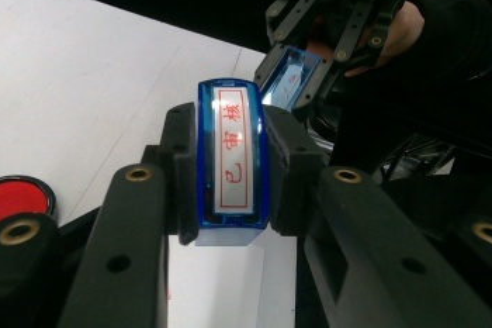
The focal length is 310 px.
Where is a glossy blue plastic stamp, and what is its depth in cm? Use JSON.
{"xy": [232, 175], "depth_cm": 9.5}
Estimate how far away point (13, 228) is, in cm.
6.0
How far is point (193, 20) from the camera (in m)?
0.664
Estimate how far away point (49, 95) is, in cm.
34.6
